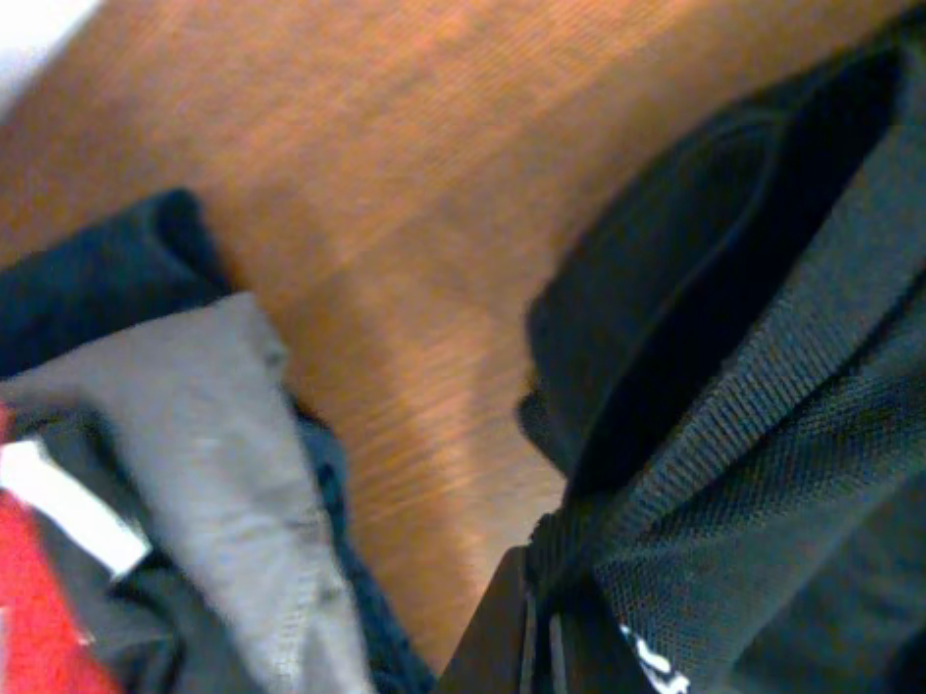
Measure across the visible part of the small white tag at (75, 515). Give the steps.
True span ≈ 6.2 cm
Opposite edges: (0, 448), (133, 567)
Span in pixels = √((133 - 0)² + (567 - 448)²) = 178 px
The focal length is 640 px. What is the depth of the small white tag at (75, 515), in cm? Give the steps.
Distance from the camera = focal length × true span / span in pixels = 640 × 6.2 / 178 = 22.3 cm
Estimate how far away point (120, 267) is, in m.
0.267
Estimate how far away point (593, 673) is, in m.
0.059
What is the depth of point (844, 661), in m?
0.211
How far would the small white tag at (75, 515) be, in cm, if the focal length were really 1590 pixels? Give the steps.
Distance from the camera = focal length × true span / span in pixels = 1590 × 6.2 / 178 = 55.4 cm
